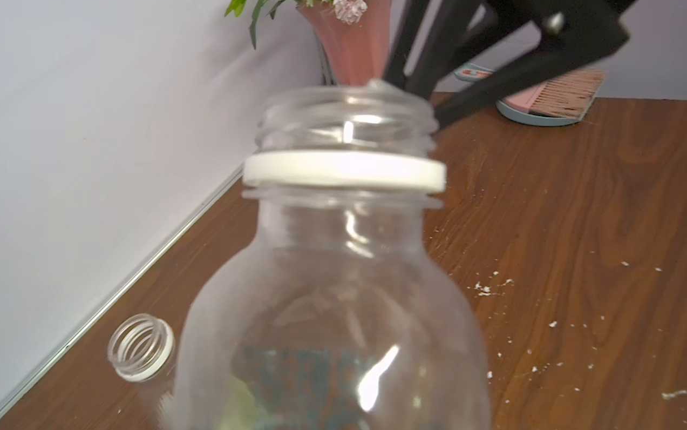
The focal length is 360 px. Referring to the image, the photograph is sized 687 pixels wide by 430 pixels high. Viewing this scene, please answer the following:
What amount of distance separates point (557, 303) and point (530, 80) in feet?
0.99

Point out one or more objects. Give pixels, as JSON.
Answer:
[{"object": "nearly bare clear bottle", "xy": [332, 356]}]

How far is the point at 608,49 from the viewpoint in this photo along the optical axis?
0.493 feet

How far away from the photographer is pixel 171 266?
1.803 feet

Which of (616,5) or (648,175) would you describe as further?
(648,175)

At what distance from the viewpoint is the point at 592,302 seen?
39.0cm

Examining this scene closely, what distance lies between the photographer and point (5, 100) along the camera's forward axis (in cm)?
38.5

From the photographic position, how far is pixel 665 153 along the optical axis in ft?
1.67

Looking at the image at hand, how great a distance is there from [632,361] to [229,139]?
61.8 cm

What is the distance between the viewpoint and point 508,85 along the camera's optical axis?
6.47 inches

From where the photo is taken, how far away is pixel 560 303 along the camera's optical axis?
1.291 ft

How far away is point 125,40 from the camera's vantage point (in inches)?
18.99

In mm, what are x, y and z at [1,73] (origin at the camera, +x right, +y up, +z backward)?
(-400, 156, -376)

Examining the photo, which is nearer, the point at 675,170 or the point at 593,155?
the point at 675,170

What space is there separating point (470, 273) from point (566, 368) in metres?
0.12

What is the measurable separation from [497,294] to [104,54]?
0.57m

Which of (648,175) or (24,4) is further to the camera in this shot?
(648,175)

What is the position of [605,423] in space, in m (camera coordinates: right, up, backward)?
(0.206, -0.156, -0.318)
